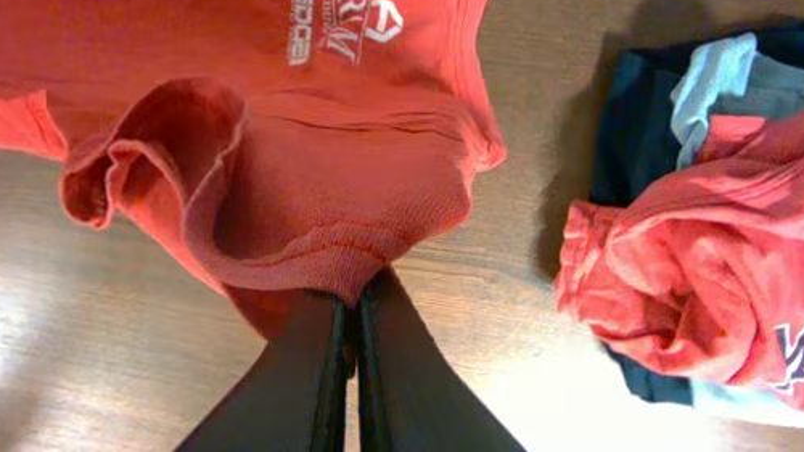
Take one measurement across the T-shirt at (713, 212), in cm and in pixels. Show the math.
Real size ≈ 16.5 cm
Opposite edges: (713, 116), (713, 378)
Size in the image = 378 − 116 = 262 px
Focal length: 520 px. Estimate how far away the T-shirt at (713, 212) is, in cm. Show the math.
Distance = focal length × real size ÷ size in the image = 520 × 16.5 ÷ 262 = 32.7 cm
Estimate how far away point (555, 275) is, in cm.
42.1
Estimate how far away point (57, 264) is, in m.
0.48
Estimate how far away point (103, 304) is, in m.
0.48
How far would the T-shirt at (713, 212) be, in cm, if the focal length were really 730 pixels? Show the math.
Distance = focal length × real size ÷ size in the image = 730 × 16.5 ÷ 262 = 46.0 cm
